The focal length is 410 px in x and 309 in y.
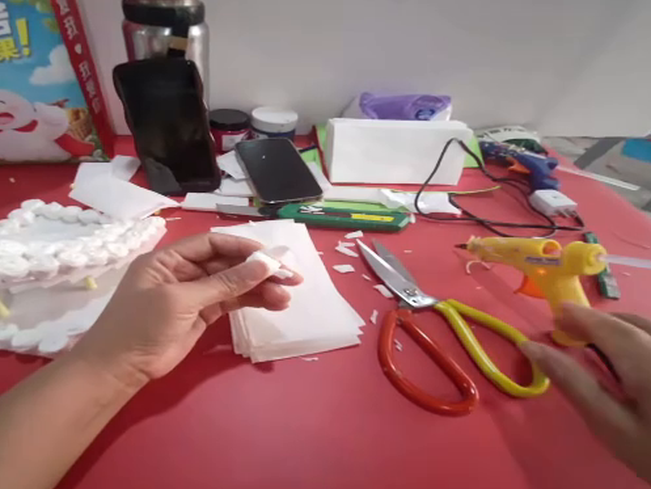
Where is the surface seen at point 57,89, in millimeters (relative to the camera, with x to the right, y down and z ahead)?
(-258, -199, 361)

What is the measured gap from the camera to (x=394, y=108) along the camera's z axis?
0.532 m

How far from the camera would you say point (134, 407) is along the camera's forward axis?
242 millimetres

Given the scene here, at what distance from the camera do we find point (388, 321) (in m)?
0.335

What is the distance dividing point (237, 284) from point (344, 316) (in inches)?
4.63

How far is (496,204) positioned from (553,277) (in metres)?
0.196

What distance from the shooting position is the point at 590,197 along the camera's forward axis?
21.23 inches

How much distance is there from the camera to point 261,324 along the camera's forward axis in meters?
0.290

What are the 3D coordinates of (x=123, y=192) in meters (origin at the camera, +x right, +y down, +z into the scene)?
(-0.197, -0.068, 0.370)

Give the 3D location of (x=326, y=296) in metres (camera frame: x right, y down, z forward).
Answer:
(-0.001, 0.056, 0.331)

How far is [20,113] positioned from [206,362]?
0.367 metres

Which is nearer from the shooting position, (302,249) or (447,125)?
(302,249)

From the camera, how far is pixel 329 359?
11.81 inches

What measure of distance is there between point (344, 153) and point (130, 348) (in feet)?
1.211

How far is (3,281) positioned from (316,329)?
0.220 meters

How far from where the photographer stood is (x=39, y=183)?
417mm

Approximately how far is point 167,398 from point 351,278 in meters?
0.201

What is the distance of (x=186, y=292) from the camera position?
21.0 centimetres

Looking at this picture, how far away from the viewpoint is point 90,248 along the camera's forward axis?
28.4 cm
